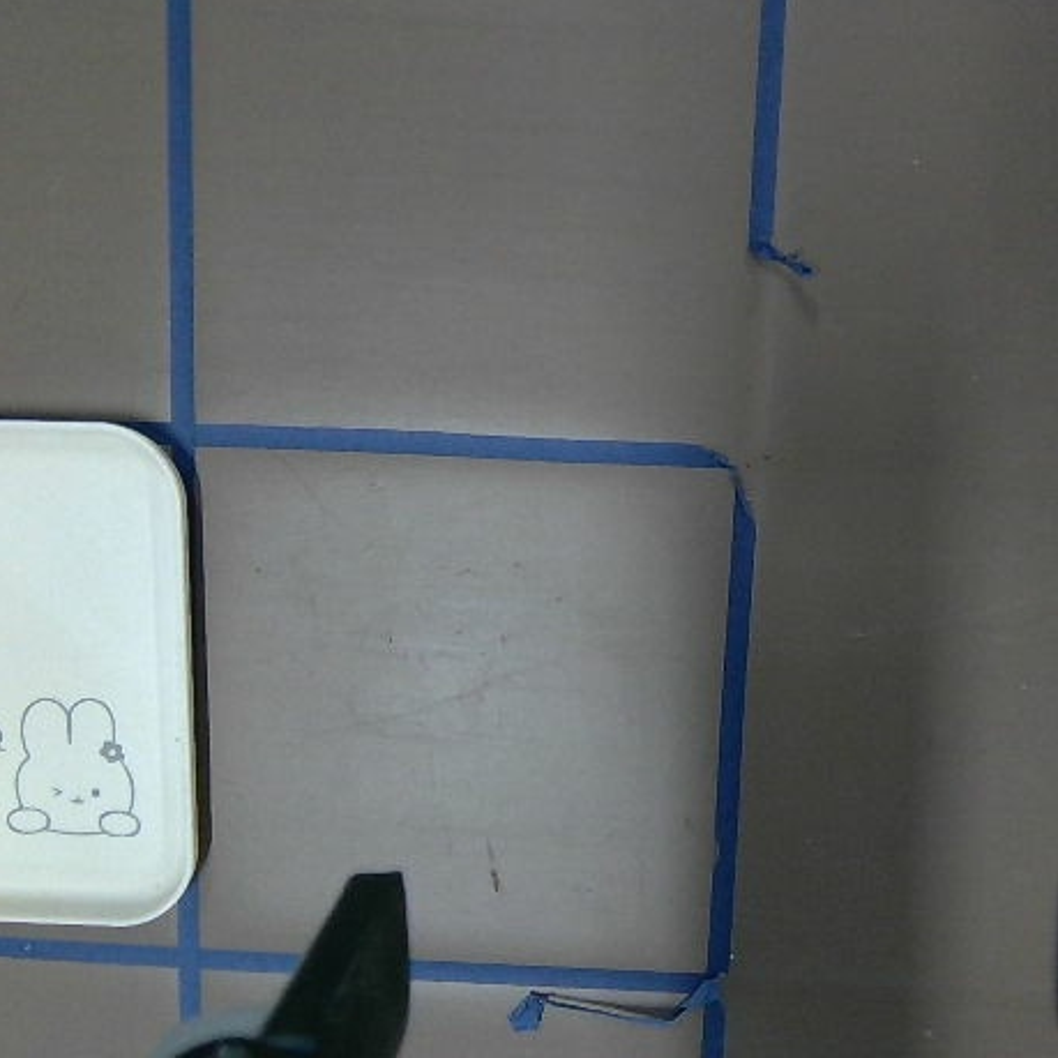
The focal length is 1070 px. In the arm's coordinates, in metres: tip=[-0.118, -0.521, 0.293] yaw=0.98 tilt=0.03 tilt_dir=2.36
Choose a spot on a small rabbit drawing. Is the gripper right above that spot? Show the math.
Small rabbit drawing: at (72, 780)
Spot straight below the gripper: (690, 586)
Offset right in the image ≈ -0.275 m
Offset up in the image ≈ -0.083 m
Image right, in the arm's axes = (cos(yaw), sin(yaw)) = (cos(0.98), sin(0.98)) = (0.557, 0.830)
Image up, in the arm's axes = (-sin(yaw), cos(yaw)) = (-0.830, 0.557)
Move = offset right × image right + offset up × image up = -0.275 × (0.557, 0.830) + (-0.083) × (-0.830, 0.557) = (-0.084, -0.274) m
Goal = tip + move = (-0.118, -0.521) + (-0.084, -0.274) = (-0.202, -0.795) m
Distance to move = √((-0.084)² + (-0.274)²) = 0.287 m
Lined up (within 0.02 m)? 0.287 ≥ 0.02, so no
